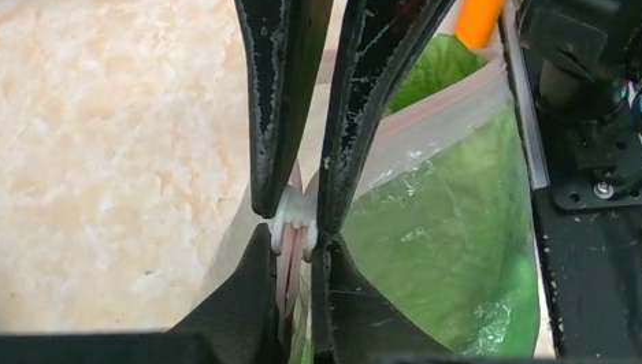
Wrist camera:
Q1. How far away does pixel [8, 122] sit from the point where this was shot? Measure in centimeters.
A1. approximately 59.1 centimeters

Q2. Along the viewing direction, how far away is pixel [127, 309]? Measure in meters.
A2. approximately 0.470 meters

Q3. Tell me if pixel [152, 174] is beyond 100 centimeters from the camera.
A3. no

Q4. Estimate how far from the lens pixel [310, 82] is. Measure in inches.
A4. approximately 4.4 inches

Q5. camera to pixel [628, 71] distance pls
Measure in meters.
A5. approximately 0.377 meters

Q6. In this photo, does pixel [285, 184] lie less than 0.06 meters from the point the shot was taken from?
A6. no

